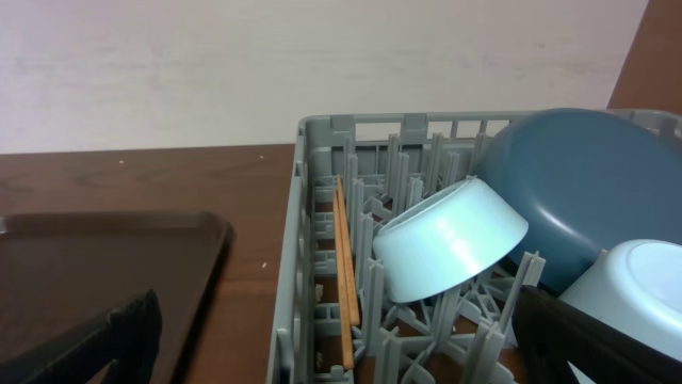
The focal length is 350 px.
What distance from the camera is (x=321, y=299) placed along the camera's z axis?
1.017 feet

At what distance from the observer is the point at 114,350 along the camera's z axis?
73 mm

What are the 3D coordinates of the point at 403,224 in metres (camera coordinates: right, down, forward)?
(0.046, 0.024, 0.242)

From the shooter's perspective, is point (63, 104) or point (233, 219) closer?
point (233, 219)

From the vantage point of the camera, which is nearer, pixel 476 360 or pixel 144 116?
pixel 476 360

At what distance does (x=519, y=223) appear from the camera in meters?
0.239

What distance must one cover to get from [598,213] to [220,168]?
478 mm

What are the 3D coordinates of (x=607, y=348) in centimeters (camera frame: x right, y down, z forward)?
(5.2, 3.0, 6.6)

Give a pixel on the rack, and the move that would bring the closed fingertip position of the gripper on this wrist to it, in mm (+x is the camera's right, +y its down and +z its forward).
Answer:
[290, 278], offset (-27, 16, 105)

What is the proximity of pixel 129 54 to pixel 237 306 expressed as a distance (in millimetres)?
447

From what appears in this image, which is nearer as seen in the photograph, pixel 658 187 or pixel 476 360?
pixel 476 360

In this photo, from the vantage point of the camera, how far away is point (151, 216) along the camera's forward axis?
16.44 inches

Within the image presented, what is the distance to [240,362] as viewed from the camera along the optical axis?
0.859 ft

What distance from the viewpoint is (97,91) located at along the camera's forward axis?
551 mm

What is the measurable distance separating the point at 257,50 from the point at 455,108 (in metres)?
0.348

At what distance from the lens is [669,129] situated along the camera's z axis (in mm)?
441

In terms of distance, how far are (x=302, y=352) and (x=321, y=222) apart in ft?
0.636

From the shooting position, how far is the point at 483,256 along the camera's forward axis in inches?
8.60
